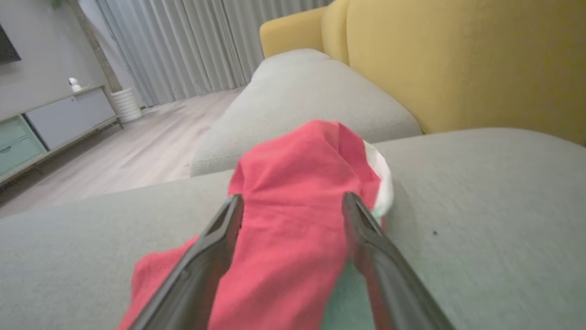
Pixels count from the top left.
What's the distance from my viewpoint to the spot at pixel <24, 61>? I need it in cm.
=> 205.1 cm, roughly.
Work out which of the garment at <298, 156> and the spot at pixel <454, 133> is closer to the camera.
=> The garment at <298, 156> is closest.
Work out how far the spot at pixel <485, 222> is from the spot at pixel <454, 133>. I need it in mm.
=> Approximately 224 mm.
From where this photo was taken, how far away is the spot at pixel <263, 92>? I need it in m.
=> Around 0.904 m.
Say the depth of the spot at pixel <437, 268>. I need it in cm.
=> Roughly 17.1 cm.
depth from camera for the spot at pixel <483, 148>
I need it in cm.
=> 31.3 cm, roughly.
